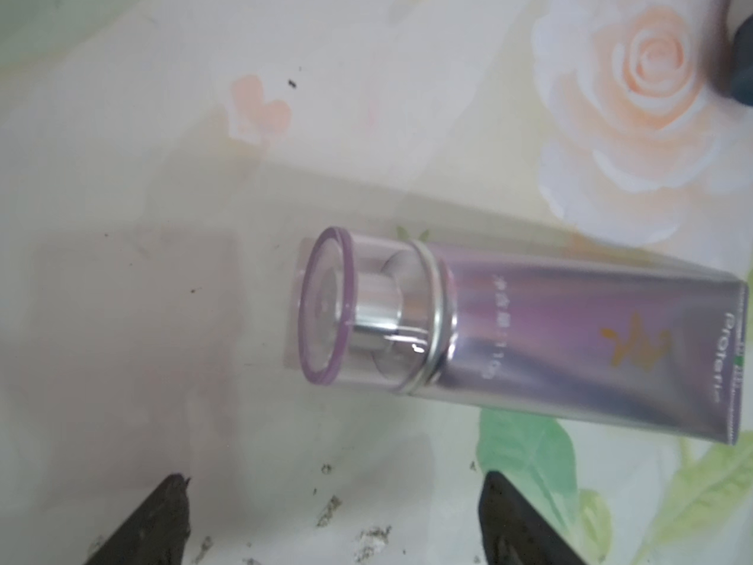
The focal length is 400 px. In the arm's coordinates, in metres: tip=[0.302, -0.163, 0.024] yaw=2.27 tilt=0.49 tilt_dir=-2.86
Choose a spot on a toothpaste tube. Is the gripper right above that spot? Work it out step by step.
Toothpaste tube: at (551, 329)
Where the gripper would land: (332, 473)
Error right in the picture ≈ 0.051 m
Error up in the picture ≈ 0.038 m
Picture right, in the arm's axes = (cos(yaw), sin(yaw)) = (cos(2.27), sin(2.27)) = (-0.644, 0.765)
Picture up, in the arm's axes = (-sin(yaw), cos(yaw)) = (-0.765, -0.644)
Move = error right × picture right + error up × picture up = 0.051 × (-0.644, 0.765) + 0.038 × (-0.765, -0.644) = (-0.062, 0.015) m
Goal = tip + move = (0.302, -0.163) + (-0.062, 0.015) = (0.240, -0.148) m
Length of the move = √((-0.062)² + 0.015²) = 0.064 m
Lined up (within 0.02 m)? 0.064 ≥ 0.02, so no
